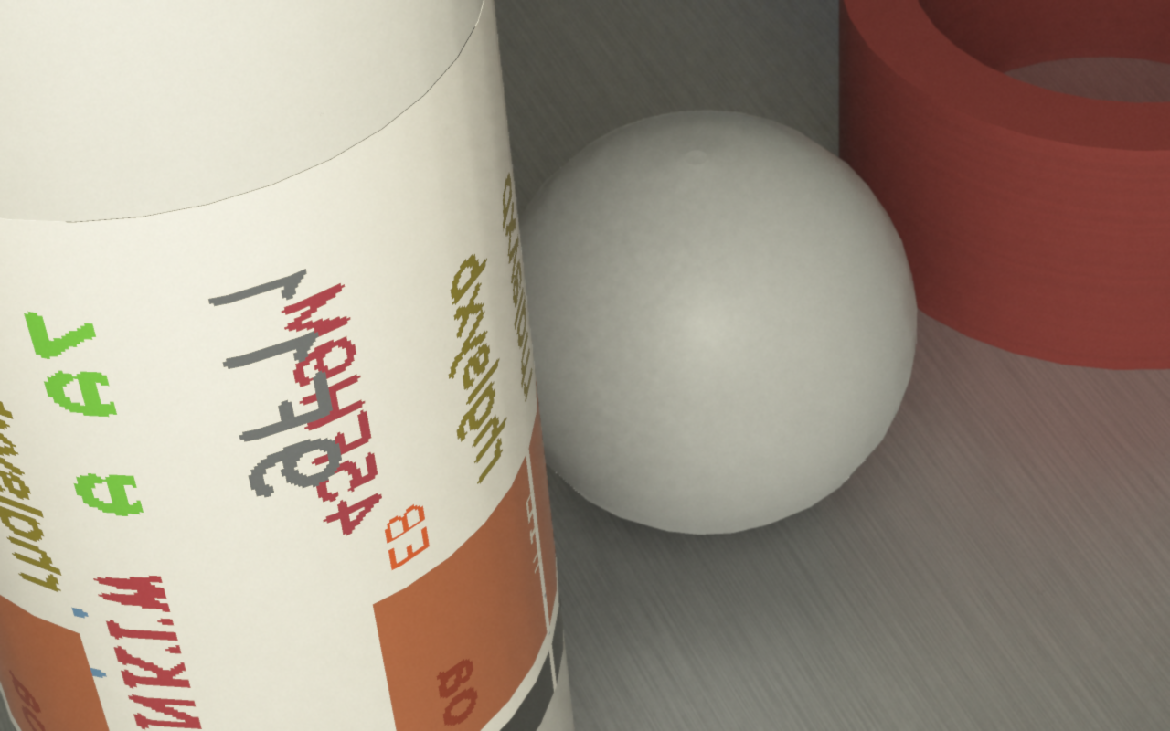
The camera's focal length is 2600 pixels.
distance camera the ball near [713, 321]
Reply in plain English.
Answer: Its depth is about 0.377 meters.
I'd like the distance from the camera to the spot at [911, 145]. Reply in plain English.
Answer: Estimated at 0.435 meters.
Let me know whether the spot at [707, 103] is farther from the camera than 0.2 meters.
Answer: Yes
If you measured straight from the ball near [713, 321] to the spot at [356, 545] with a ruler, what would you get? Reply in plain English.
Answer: approx 0.097 meters
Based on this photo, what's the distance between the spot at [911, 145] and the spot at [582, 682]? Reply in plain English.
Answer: Approximately 0.107 meters.
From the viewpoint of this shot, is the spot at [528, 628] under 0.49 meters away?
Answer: Yes
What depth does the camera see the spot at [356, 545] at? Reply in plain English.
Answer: 0.294 meters from the camera.
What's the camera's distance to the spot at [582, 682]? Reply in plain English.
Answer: Maybe 0.402 meters.
